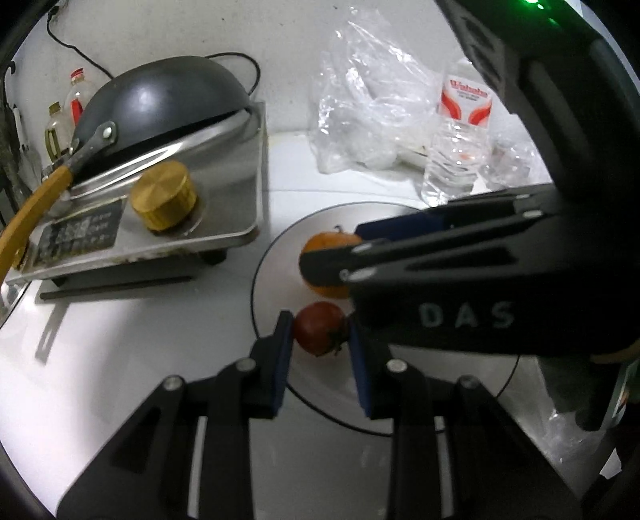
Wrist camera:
the spot at (435, 73) z-depth:
0.176 meters.
camera range to the spot at (312, 309):
0.113 meters.
camera depth of the spot at (303, 141):
0.432 meters.
